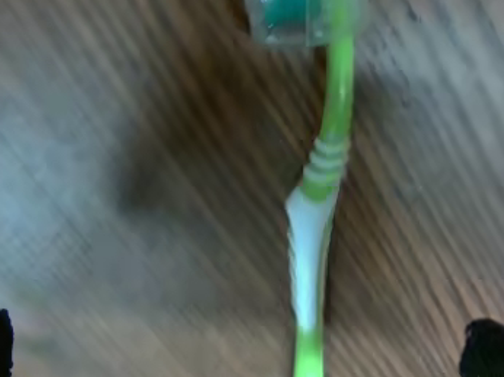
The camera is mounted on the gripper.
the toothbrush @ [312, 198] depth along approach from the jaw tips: 1 in.
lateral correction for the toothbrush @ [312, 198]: Right.
